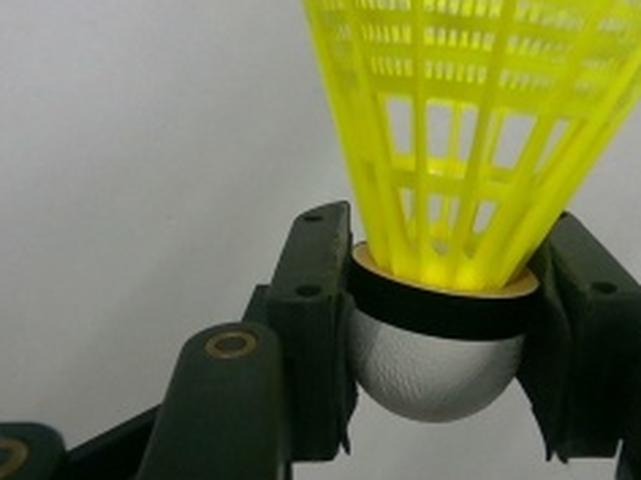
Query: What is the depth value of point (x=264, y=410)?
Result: 2.6 inches
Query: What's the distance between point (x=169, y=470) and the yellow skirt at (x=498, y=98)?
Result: 2.2 inches
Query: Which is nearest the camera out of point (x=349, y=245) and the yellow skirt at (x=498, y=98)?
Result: the yellow skirt at (x=498, y=98)
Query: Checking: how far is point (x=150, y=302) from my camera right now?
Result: 7.2 inches
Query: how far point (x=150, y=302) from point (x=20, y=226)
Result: 1.7 inches
